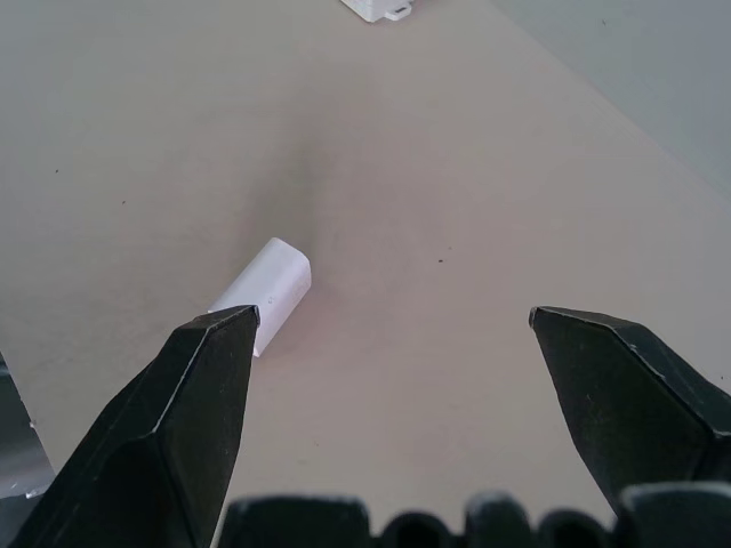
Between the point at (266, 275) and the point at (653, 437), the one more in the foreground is the point at (653, 437).
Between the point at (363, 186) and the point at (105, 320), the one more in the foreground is the point at (105, 320).
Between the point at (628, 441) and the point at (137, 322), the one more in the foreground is the point at (628, 441).
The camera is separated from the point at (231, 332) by 9 centimeters.
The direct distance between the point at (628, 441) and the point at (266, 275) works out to 15 centimeters.
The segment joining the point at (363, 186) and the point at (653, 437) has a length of 21 centimeters.
